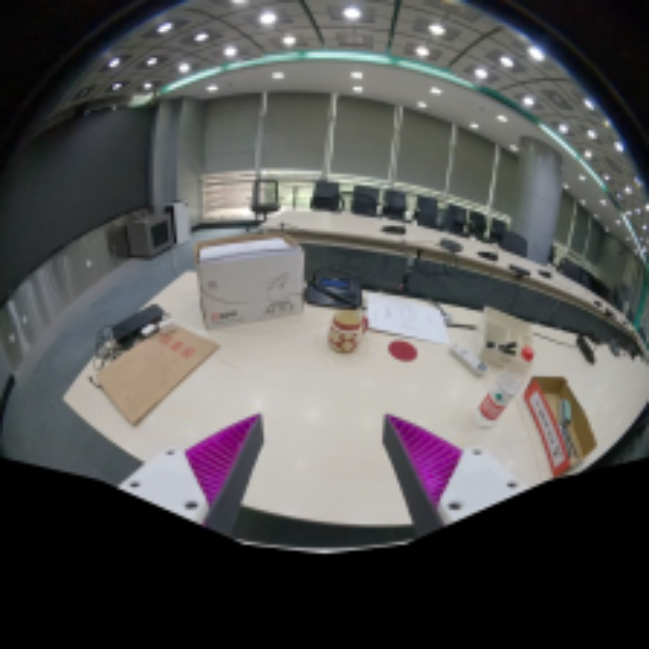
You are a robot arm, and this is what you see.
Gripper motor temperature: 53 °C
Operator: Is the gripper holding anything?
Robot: No, it's empty.
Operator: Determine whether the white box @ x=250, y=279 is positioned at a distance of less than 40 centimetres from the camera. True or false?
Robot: False
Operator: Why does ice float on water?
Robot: Ice floats because it is less dense than liquid water.
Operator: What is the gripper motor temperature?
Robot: 53 °C
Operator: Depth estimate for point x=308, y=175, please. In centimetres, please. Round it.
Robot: Approx. 444 centimetres
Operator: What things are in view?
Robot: Mug, bottle, boxes, brown envelope, papers, red disc, chairs, tables
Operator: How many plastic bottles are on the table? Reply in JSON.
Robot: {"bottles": 1}
